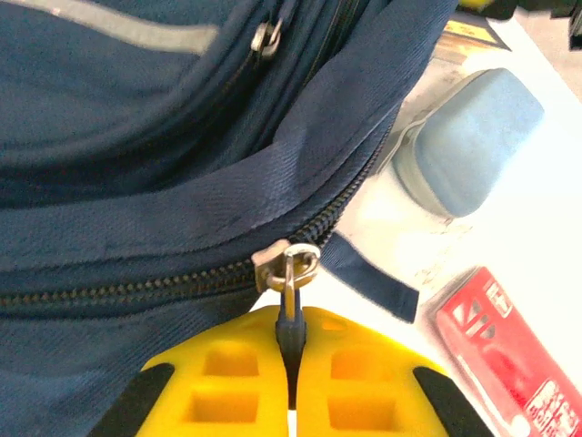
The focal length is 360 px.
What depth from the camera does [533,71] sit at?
1.410 ft

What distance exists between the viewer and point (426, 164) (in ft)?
0.865

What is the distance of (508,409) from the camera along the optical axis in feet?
0.757

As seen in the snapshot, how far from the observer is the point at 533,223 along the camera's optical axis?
0.324 metres

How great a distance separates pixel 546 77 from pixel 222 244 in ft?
1.693

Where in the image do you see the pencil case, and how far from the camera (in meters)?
[473, 137], 0.284 meters

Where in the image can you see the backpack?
(136, 118)

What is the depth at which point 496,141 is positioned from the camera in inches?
11.56

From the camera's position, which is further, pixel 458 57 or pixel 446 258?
pixel 458 57

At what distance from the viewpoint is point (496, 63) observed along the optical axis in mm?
407

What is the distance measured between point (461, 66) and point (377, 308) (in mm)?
293

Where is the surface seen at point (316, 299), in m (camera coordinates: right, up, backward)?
(0.017, -0.052, -0.225)

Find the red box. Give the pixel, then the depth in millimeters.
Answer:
[496,340], 249 millimeters

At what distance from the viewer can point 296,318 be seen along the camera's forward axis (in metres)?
0.073

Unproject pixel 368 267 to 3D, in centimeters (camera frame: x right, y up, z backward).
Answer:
(5.3, -3.4, -23.8)

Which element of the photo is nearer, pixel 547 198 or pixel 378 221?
pixel 378 221

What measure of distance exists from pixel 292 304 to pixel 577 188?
1.387 ft

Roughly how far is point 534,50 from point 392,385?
0.547m

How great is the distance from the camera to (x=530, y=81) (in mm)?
419
